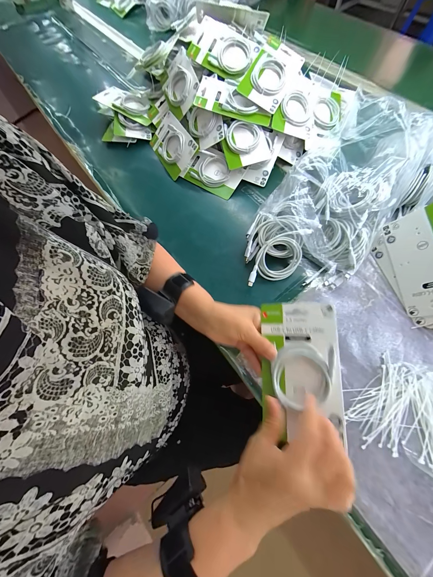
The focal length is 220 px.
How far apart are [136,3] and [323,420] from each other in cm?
174.5

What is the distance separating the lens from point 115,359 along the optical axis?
22.5cm

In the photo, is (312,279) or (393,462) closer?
(393,462)

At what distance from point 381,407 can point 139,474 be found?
19.74 inches

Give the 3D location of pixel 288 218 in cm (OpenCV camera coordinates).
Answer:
(14.0, -13.7, 42.4)

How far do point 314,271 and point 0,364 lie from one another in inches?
17.91

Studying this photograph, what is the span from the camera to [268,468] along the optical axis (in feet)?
0.75

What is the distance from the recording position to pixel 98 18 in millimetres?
1049

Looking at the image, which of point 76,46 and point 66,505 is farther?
point 76,46

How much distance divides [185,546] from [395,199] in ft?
2.02

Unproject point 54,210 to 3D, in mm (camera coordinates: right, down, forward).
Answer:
(-147, -71, 198)

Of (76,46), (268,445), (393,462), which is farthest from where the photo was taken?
(76,46)

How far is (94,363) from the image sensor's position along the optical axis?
8.23 inches

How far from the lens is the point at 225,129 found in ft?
1.69

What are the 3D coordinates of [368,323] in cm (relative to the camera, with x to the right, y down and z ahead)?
(27.4, 6.3, 39.4)

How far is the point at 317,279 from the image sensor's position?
1.406ft

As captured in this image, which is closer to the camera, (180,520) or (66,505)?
(66,505)

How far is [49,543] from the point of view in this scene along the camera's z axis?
15.8 centimetres

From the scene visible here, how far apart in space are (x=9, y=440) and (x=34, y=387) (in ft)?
0.11

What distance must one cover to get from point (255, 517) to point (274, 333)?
0.20 m

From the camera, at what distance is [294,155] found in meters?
0.57

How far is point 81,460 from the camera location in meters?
0.17

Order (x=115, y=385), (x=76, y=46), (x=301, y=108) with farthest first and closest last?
(x=76, y=46) → (x=301, y=108) → (x=115, y=385)
